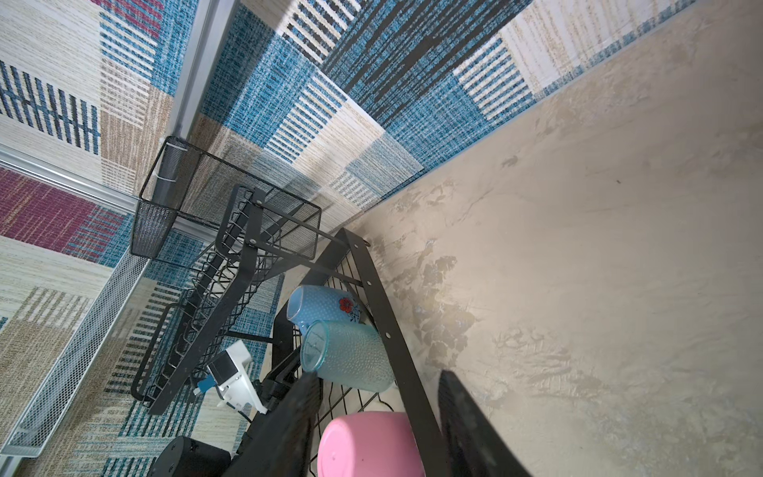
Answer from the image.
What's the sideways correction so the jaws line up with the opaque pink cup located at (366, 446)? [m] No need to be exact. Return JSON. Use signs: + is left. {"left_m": 0.01}
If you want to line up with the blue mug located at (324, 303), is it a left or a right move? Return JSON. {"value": "left"}
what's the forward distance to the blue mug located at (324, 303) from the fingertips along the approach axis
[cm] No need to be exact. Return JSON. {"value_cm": 28}
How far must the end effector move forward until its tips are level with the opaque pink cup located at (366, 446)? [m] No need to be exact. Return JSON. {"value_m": 0.08}
